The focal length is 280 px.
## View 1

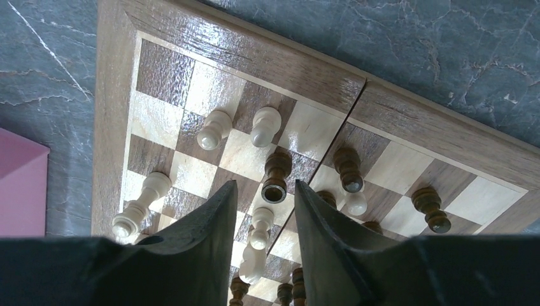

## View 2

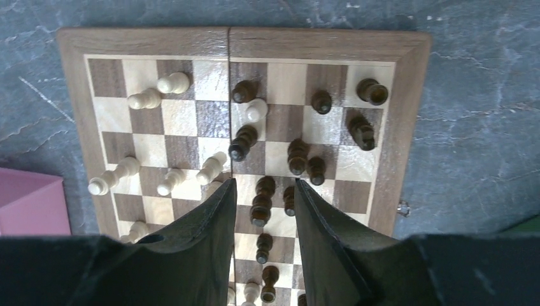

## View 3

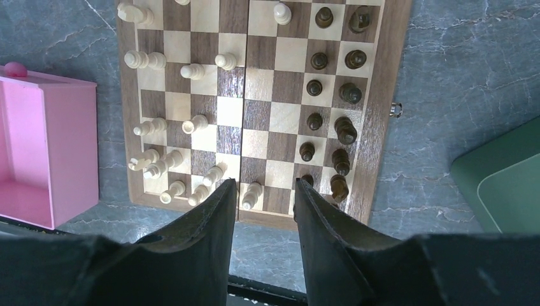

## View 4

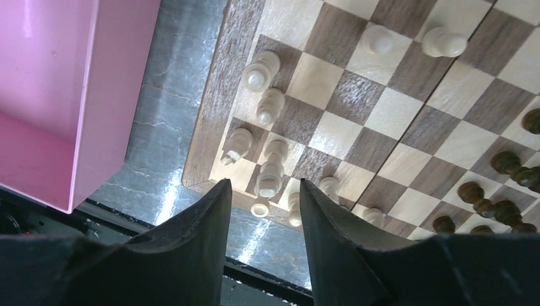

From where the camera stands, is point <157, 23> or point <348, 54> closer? point <348, 54>
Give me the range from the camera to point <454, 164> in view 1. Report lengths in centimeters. approx. 16.0 centimetres
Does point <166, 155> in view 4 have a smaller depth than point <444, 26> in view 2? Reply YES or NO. NO
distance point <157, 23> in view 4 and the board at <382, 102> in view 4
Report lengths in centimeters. approx. 17.4 centimetres
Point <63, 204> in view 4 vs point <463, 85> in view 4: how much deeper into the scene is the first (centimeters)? approx. 3.2 centimetres
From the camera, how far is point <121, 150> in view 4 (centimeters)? approx. 24.7 centimetres
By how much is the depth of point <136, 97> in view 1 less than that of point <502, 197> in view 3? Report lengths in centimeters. 12.1 centimetres
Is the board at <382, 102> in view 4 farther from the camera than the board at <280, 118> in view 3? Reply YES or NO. NO
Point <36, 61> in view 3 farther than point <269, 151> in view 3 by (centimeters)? approx. 5.0 centimetres
